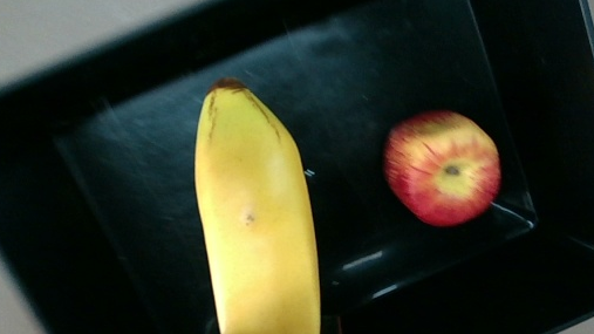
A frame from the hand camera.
Measured from the camera, the farther of the banana and the apple @ (443,171) is the apple.
The width across the apple @ (443,171) works out to 7.6 cm.
